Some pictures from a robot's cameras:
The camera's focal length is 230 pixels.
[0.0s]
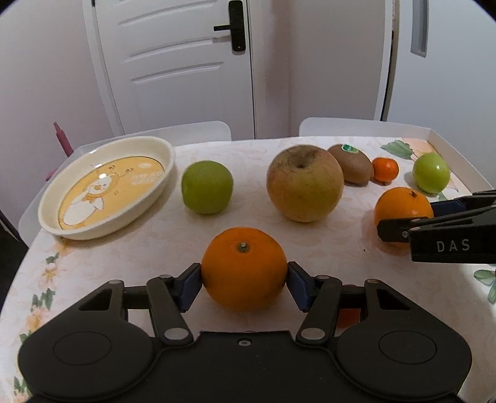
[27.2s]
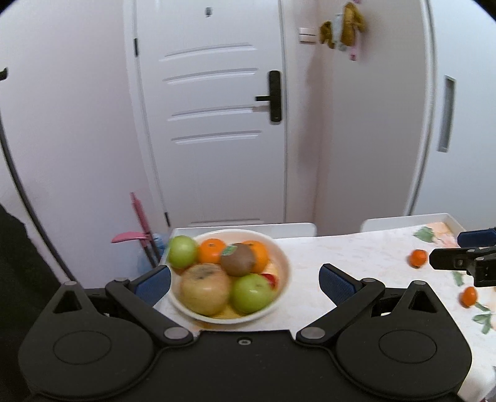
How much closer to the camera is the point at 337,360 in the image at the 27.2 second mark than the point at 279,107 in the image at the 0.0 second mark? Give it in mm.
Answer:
1082mm.
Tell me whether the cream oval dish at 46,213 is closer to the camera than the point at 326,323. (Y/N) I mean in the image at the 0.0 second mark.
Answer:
N.
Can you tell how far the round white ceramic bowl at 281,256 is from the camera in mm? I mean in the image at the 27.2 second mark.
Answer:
377mm.
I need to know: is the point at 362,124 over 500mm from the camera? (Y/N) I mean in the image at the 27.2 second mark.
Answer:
Y.
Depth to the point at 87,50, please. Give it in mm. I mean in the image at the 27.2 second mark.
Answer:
591mm.
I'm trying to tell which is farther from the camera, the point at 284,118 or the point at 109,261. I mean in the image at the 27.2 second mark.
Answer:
The point at 284,118.
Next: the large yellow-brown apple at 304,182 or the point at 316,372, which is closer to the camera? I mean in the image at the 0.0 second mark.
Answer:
The point at 316,372.
